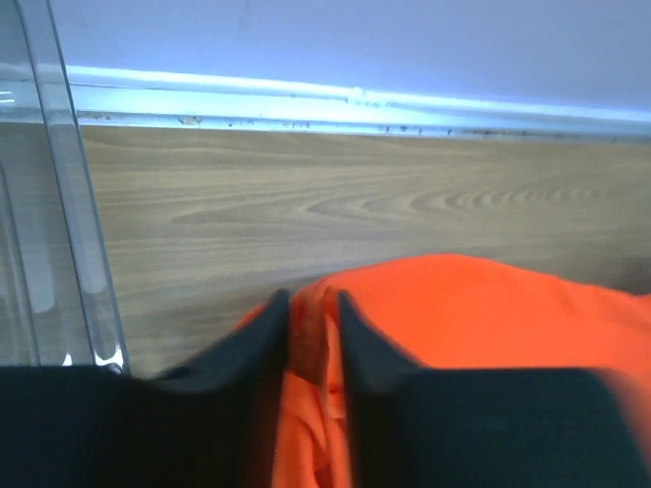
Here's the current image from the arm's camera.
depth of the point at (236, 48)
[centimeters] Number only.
28.8

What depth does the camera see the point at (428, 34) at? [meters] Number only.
0.298

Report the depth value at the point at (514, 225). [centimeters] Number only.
37.2

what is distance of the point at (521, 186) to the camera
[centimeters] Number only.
38.5

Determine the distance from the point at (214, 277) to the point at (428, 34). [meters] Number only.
0.240

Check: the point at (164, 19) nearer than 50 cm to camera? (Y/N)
Y.

